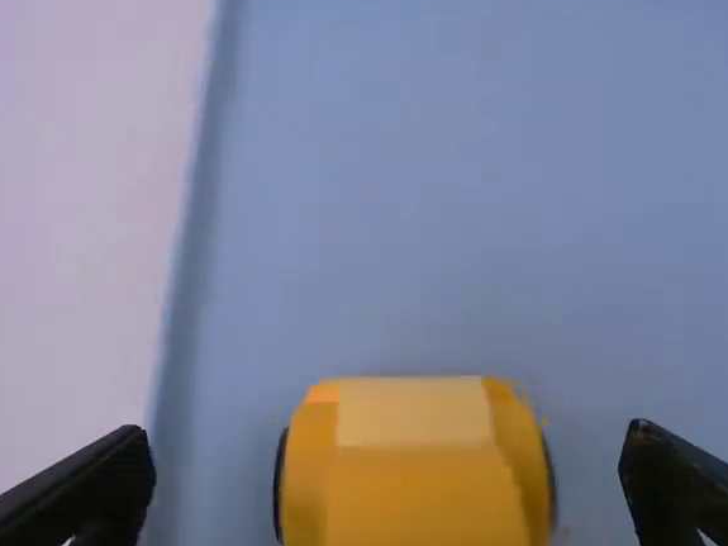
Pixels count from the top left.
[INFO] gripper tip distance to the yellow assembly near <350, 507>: 1.2 centimeters
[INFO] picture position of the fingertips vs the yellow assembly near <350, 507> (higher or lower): higher
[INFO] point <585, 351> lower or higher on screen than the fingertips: higher
